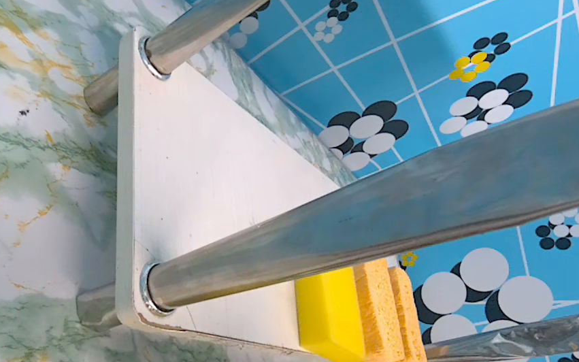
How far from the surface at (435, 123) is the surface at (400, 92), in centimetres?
Roughly 11.4 cm
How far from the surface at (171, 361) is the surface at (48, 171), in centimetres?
Roughly 15.9 cm
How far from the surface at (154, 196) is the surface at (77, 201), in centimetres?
Roughly 6.8 cm
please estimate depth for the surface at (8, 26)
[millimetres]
Roughly 295 mm
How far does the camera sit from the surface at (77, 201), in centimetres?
Roughly 29.6 cm
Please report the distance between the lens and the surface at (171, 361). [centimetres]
Roughly 32.5 cm
